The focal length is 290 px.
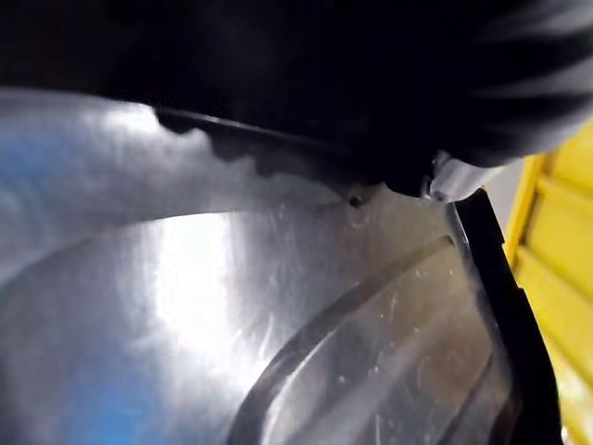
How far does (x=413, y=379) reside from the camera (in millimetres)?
91

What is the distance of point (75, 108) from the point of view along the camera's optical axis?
5.0 cm

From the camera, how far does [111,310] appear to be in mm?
51

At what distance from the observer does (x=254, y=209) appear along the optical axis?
0.071 meters

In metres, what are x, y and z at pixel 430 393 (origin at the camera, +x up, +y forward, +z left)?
(-0.051, 0.094, -0.042)

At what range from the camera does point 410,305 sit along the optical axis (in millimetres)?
102

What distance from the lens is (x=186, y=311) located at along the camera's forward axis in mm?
62

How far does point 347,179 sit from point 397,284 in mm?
41

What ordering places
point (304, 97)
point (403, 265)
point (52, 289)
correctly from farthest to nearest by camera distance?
point (403, 265) → point (304, 97) → point (52, 289)

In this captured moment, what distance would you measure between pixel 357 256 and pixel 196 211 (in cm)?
5.1

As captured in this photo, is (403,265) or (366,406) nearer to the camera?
(366,406)

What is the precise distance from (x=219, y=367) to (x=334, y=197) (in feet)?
0.177

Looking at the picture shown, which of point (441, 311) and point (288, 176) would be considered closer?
point (288, 176)

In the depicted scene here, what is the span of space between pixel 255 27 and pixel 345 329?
0.243ft

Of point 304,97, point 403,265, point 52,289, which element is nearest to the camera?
point 52,289

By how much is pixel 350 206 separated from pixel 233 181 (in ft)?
0.132

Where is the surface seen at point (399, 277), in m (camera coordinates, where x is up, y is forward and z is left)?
(-0.014, 0.102, -0.034)

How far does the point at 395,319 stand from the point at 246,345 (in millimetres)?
53

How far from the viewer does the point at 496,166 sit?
0.065m

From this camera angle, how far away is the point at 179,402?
0.057 metres

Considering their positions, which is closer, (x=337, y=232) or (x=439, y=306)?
(x=337, y=232)

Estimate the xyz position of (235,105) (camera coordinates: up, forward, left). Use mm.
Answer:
(30, 66, 15)

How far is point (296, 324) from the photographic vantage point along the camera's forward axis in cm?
7.3
